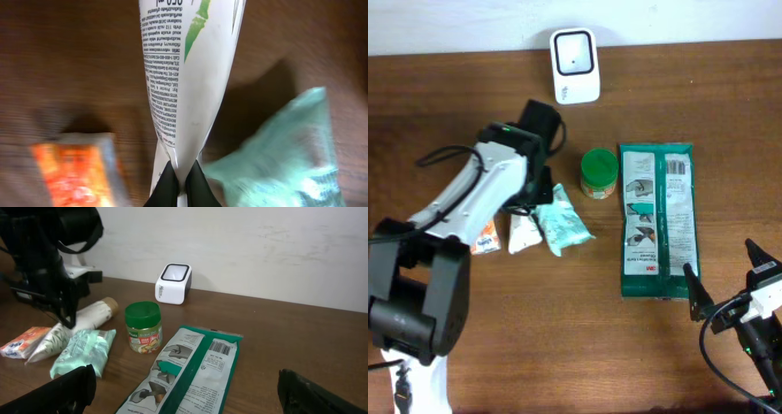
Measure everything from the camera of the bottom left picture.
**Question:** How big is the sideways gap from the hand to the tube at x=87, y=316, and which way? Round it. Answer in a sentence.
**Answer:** Centering the tool tip on the tube at x=87, y=316 calls for a sideways translation of 20 centimetres to the left.

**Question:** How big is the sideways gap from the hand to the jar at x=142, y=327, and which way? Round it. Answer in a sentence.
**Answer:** Centering the tool tip on the jar at x=142, y=327 calls for a sideways translation of 7 centimetres to the left.

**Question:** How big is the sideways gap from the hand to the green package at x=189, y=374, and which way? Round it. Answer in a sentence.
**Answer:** Centering the tool tip on the green package at x=189, y=374 calls for a sideways translation of 1 centimetre to the right.

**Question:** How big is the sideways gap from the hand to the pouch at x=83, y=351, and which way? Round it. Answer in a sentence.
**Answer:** Centering the tool tip on the pouch at x=83, y=351 calls for a sideways translation of 17 centimetres to the left.

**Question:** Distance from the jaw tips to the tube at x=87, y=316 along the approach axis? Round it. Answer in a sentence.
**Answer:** The forward offset of the tube at x=87, y=316 from the gripper's fingertips along the tool axis is 27 centimetres.

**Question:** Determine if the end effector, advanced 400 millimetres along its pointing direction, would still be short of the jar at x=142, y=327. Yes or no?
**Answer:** no

